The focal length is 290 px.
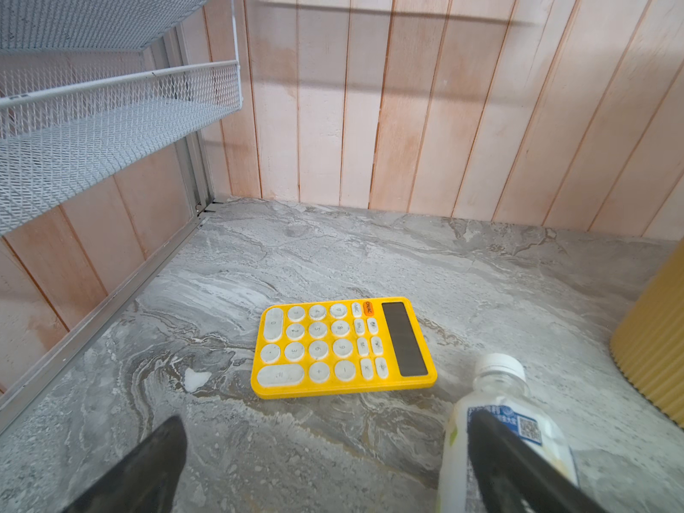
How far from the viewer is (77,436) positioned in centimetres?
17.9

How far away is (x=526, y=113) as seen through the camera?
0.39m

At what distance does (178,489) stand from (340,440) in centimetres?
10.0

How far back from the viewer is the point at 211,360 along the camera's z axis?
22.9cm

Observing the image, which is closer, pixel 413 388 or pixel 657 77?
pixel 413 388

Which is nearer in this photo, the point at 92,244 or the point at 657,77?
the point at 92,244

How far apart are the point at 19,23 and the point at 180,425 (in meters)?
0.32

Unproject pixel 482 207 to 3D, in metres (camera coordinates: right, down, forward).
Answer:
(0.218, -0.072, 0.462)

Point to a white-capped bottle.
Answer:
[502, 390]

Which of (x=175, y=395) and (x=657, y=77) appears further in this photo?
(x=657, y=77)

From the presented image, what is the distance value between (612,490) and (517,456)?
18.2 cm

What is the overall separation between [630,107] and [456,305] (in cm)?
34.1

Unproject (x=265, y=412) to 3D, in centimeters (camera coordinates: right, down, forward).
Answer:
(-5.5, 10.4, 20.0)

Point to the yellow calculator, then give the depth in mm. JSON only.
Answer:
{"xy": [342, 344], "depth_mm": 230}

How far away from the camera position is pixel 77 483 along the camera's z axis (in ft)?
0.53

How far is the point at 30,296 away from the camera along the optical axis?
249 mm

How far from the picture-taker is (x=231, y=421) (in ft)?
0.64

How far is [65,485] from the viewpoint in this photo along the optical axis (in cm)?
15.9

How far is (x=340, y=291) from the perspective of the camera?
30.1cm
